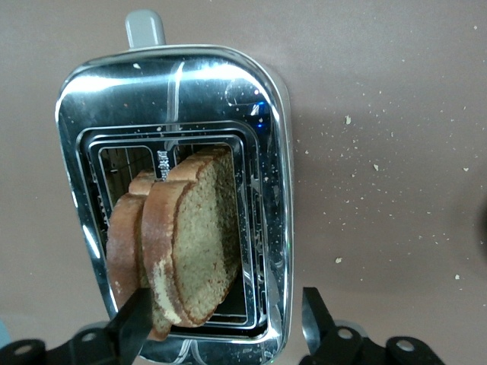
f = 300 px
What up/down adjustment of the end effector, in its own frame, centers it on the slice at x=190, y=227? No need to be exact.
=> up 0.04 m
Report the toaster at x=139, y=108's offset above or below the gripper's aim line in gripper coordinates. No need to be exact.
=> up 0.11 m
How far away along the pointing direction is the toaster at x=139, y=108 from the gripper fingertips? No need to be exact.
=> 0.02 m
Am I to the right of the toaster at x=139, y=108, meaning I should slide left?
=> yes
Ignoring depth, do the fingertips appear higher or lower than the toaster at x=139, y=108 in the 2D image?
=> lower
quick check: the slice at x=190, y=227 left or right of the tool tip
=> left
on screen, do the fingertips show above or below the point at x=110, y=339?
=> above
